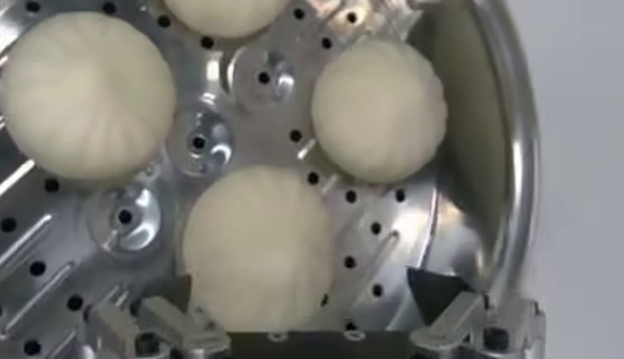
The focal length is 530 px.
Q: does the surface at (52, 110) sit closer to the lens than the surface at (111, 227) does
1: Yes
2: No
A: 1: Yes
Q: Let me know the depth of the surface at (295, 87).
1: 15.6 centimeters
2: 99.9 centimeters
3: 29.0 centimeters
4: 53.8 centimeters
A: 3: 29.0 centimeters
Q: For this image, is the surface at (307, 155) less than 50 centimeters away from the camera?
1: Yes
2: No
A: 1: Yes
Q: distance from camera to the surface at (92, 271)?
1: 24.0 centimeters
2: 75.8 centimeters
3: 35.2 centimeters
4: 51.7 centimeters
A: 1: 24.0 centimeters
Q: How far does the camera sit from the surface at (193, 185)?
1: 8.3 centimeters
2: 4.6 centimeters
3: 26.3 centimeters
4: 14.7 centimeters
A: 3: 26.3 centimeters
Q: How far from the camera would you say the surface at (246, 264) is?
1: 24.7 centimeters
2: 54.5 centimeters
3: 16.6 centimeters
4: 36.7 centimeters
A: 1: 24.7 centimeters
